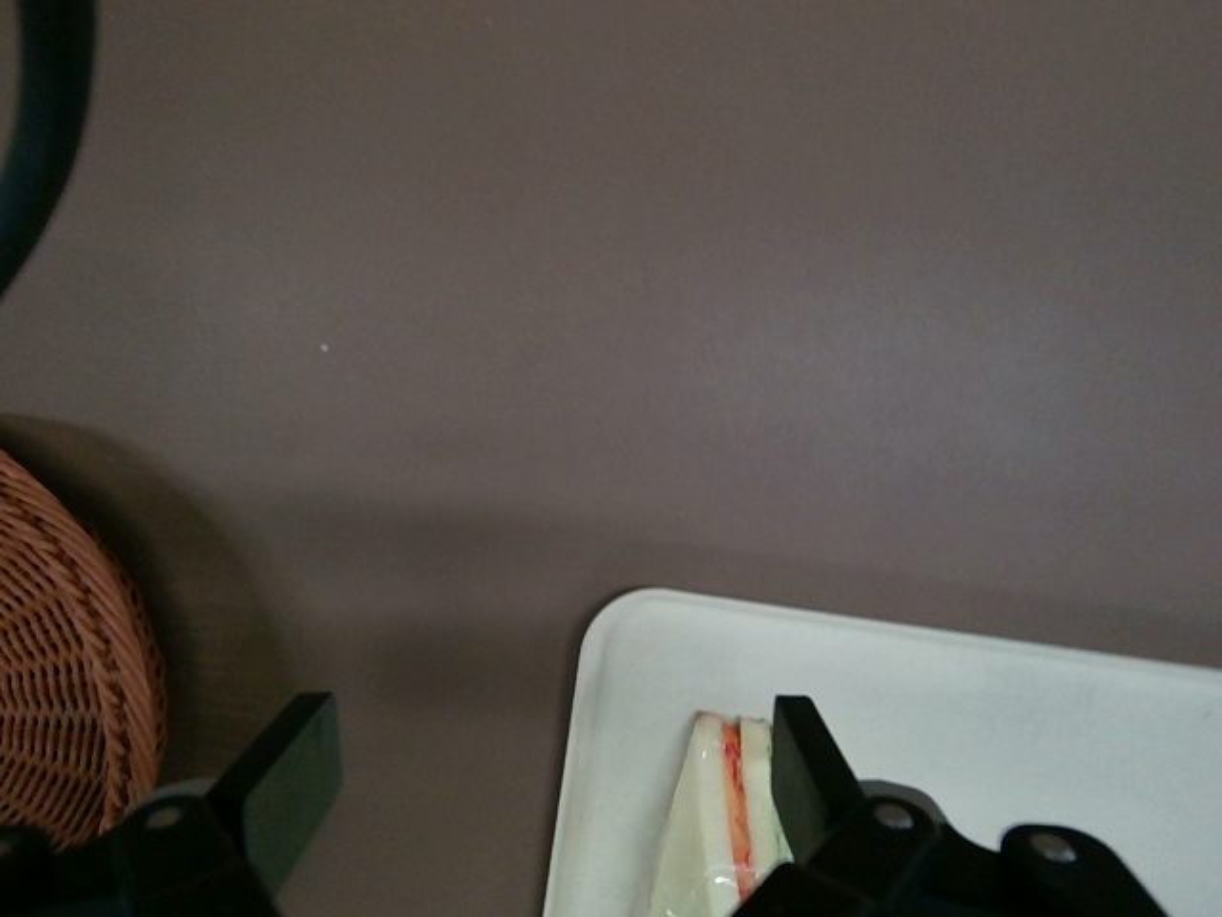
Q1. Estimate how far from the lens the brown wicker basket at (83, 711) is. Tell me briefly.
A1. About 0.336 m from the camera.

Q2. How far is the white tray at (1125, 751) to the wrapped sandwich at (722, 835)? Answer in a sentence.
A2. My estimate is 0.192 m.

